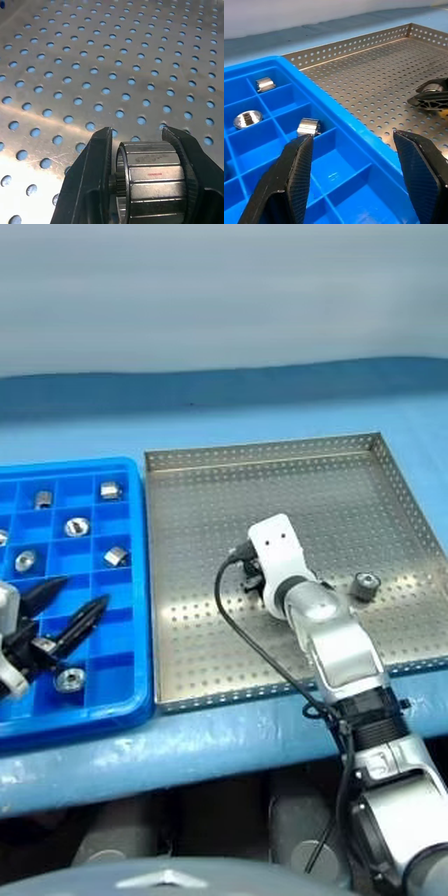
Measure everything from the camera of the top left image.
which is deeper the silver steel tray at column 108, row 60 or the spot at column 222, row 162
silver steel tray at column 108, row 60
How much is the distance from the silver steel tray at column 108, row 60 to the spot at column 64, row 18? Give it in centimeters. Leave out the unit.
7.5
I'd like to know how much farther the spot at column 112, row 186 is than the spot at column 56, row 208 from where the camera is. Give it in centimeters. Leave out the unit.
2.8
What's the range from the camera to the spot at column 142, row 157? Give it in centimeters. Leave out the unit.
7.7
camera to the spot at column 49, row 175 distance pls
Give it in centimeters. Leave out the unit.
11.1
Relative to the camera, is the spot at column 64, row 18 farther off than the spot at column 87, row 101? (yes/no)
yes
